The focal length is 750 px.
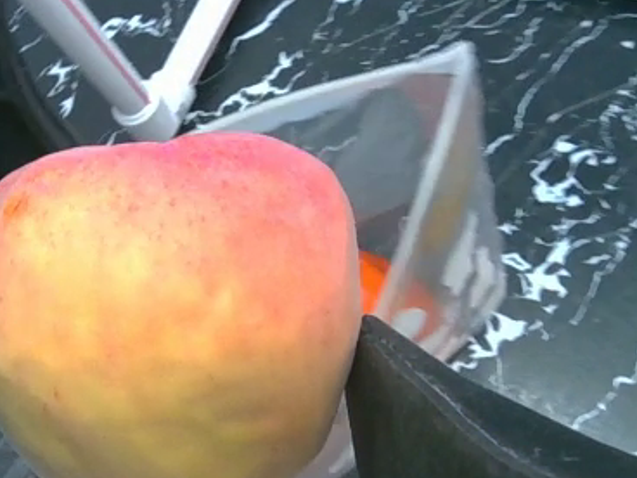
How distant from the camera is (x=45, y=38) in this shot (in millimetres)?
580

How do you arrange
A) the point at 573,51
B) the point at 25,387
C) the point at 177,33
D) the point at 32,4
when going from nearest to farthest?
the point at 25,387, the point at 32,4, the point at 573,51, the point at 177,33

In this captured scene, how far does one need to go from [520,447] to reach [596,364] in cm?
35.6

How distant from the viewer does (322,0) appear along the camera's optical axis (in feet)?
1.751

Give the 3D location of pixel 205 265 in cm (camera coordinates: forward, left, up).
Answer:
(11.2, 1.7, -0.4)

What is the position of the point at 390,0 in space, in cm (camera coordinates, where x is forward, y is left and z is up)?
(52.2, -4.6, 16.1)

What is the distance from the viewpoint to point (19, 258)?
112 millimetres

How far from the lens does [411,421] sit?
0.362 ft

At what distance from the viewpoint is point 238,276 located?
11.4 centimetres

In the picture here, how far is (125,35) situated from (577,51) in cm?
31.3

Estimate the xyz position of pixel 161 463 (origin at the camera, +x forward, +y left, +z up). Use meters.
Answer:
(0.116, 0.025, -0.035)

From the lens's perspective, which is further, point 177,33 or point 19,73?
point 177,33

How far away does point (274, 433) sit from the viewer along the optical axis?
0.398ft

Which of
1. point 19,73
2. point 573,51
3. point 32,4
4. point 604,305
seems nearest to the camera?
point 19,73

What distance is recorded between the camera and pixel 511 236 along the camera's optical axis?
452 millimetres

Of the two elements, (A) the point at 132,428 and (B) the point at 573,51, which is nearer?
(A) the point at 132,428

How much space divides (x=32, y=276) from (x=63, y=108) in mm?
478

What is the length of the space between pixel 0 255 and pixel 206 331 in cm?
3.6

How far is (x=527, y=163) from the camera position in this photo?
0.465 meters

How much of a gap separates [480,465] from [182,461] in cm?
4.9

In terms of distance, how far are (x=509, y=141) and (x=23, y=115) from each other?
344mm

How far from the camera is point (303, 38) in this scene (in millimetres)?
526

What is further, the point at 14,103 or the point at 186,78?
the point at 186,78
